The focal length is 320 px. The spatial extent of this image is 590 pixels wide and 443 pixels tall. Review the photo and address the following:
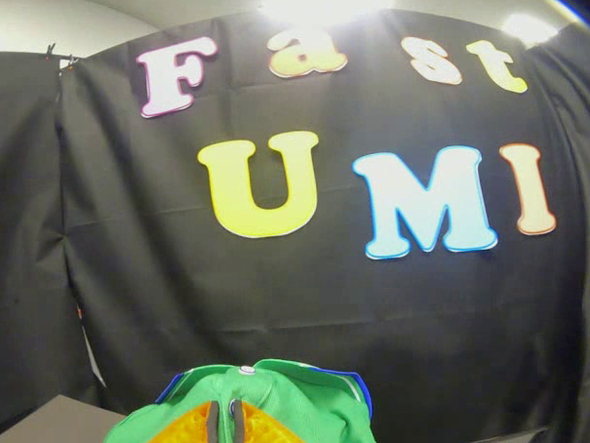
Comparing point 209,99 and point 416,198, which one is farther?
point 209,99

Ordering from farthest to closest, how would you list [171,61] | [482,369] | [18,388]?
1. [171,61]
2. [482,369]
3. [18,388]

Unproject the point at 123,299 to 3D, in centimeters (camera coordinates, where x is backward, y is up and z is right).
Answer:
(-82.9, -25.5, -51.1)

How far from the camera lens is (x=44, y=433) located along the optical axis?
252 millimetres

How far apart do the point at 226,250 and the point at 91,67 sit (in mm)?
920

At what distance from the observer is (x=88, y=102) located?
848 millimetres

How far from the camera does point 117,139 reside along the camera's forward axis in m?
0.837

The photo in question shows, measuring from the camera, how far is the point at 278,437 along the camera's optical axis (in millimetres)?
88

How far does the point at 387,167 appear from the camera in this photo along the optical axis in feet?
2.633

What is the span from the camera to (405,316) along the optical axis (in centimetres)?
76.9

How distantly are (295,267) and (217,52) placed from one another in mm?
815

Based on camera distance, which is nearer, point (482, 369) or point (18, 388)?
point (18, 388)

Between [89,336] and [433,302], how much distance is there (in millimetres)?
1016

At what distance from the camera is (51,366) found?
622mm

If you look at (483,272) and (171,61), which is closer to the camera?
(483,272)

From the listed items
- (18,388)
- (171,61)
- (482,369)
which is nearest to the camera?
(18,388)

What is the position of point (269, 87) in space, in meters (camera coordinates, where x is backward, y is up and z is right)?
(-0.865, 0.457, -0.053)

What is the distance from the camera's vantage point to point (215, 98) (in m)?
0.873

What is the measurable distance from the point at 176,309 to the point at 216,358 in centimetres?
21.0

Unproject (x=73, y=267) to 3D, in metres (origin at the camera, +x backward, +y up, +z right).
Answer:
(-0.779, -0.134, -0.655)

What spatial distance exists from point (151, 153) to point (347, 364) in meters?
0.881

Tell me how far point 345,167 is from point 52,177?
86.2 cm

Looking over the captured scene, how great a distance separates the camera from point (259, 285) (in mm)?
839
